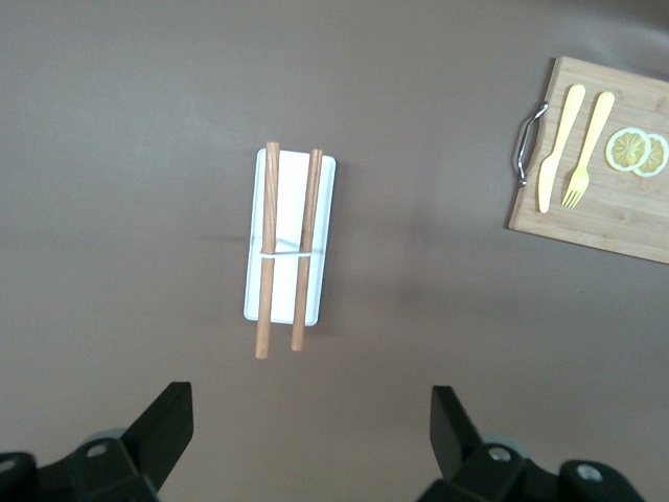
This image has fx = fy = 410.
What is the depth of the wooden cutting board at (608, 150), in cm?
55.6
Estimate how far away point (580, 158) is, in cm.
55.7
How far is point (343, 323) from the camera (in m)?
0.594
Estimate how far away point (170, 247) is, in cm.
56.1
